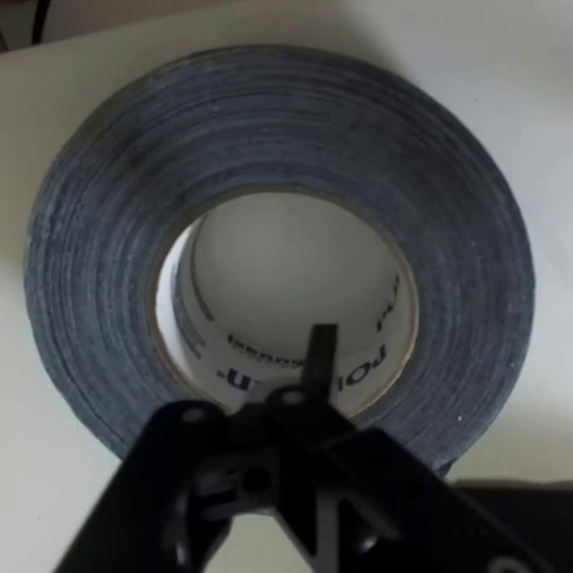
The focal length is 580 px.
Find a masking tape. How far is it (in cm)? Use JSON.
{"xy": [467, 263], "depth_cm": 18.5}
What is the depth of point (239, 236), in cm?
23.0
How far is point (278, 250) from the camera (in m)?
0.23
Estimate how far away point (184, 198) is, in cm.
17.7
